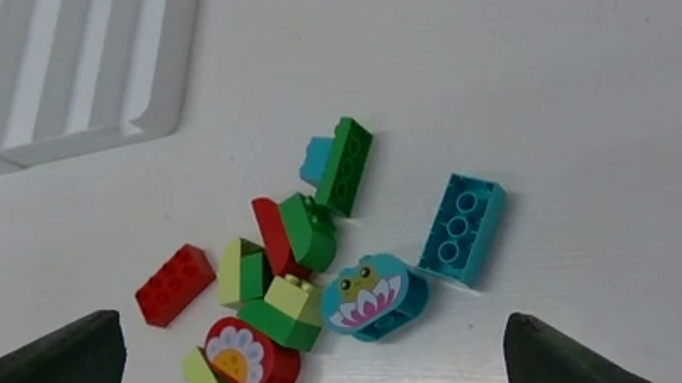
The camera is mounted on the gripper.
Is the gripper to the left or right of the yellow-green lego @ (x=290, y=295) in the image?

Right.

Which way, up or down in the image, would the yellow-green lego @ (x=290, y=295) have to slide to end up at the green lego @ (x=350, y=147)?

Up.

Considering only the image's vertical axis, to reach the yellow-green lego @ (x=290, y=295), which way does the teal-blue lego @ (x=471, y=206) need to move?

Down.

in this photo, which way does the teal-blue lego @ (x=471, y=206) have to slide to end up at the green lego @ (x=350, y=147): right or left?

Left.

